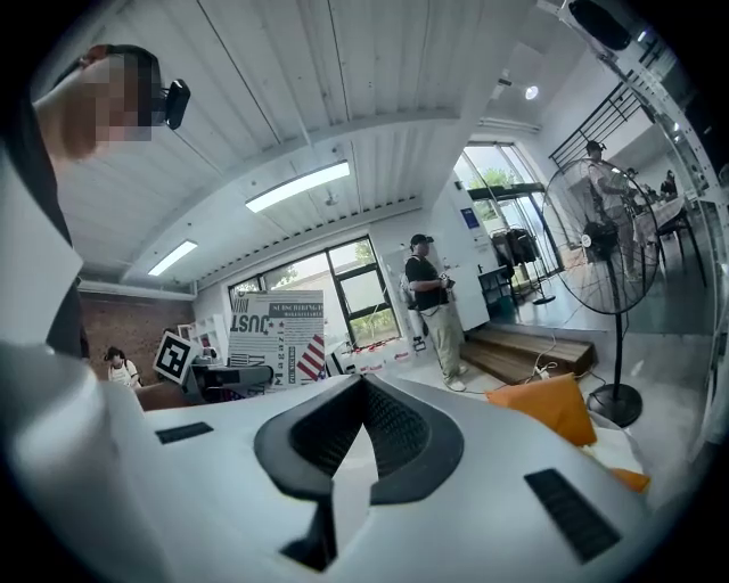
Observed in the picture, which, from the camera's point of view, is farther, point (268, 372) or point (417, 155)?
point (417, 155)

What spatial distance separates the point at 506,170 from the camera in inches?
139.12

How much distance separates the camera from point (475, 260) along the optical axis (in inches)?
120.03

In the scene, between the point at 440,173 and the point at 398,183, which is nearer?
the point at 440,173

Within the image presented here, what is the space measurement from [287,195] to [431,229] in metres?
2.669

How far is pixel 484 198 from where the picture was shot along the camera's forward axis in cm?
348.7

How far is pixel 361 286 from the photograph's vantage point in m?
3.511

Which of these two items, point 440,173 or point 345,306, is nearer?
point 440,173

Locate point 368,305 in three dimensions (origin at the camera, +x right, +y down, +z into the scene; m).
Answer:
(0.093, 0.314, 3.464)

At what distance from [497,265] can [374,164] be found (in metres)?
3.036

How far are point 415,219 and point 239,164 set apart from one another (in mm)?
3039

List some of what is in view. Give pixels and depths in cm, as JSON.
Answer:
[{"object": "book", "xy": [276, 335], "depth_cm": 27.8}]

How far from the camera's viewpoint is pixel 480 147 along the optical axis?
143.34 inches

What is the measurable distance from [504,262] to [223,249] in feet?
18.245

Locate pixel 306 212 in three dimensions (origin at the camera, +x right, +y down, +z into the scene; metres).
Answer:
(-0.952, -1.305, 2.665)

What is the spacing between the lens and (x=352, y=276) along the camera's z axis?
3535 millimetres

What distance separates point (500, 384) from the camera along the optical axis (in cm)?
127.1

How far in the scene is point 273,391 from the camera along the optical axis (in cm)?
24.0
